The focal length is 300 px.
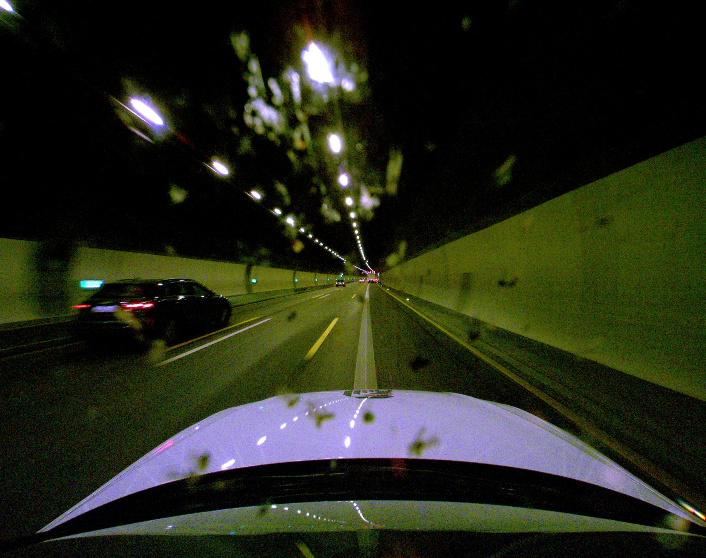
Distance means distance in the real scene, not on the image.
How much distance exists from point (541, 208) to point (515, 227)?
1266 mm

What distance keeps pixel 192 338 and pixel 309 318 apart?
443 cm

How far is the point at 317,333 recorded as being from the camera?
27.4 feet

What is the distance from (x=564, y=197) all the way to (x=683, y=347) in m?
3.16

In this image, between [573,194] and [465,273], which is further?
[465,273]

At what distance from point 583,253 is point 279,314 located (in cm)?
1104

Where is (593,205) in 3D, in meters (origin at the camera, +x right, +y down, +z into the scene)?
(4.15, -1.25, 5.00)

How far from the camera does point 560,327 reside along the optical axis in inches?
227

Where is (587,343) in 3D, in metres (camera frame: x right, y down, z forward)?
(4.03, 1.09, 5.00)

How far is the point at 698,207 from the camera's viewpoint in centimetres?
342

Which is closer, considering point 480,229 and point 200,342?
point 200,342

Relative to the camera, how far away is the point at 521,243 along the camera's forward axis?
755 cm

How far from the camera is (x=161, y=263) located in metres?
18.9

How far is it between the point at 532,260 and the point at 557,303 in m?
1.43

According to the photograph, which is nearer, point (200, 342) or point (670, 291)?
point (670, 291)

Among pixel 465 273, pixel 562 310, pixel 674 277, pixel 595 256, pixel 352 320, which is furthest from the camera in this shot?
pixel 465 273

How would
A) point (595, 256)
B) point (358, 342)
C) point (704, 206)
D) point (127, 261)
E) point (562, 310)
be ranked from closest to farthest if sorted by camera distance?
point (704, 206) < point (595, 256) < point (562, 310) < point (358, 342) < point (127, 261)

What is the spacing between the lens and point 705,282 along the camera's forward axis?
11.1 feet

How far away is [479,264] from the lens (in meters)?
10.4

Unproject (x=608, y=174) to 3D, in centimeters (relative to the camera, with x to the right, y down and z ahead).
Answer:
(403, -162, 455)

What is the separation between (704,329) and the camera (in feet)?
11.0

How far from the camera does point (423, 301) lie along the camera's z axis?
1806cm

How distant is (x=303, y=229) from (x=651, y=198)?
33657 mm
